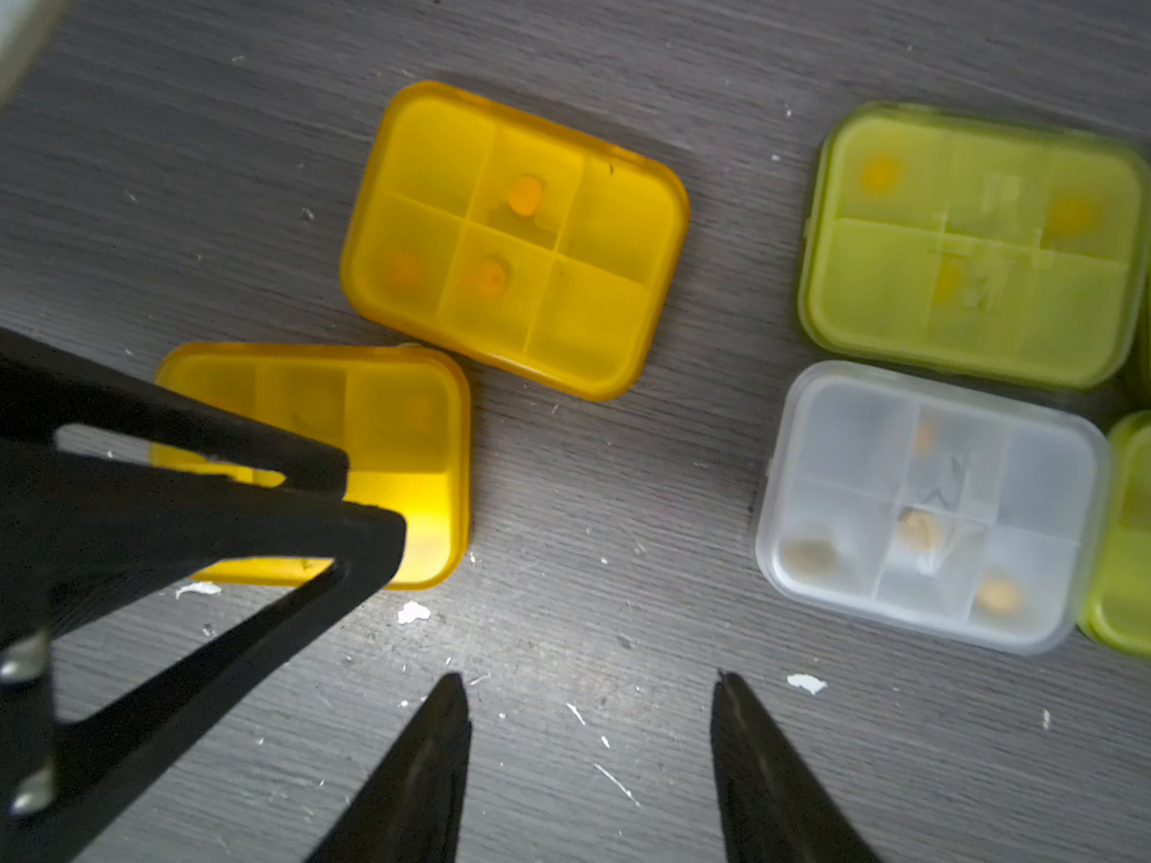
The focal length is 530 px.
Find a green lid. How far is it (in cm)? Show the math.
Location: (974, 230)
Edges: (809, 219), (1144, 271)
Span in pixels = sqrt((1144 - 809)^2 + (271 - 219)^2) = 339 px
Actual span: about 9.4 cm
Depth = focal length * actual span / span in pixels = 530 * 9.4 / 339 = 14.7 cm
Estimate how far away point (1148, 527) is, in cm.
14.9
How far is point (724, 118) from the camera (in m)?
0.172
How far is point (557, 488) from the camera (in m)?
0.178
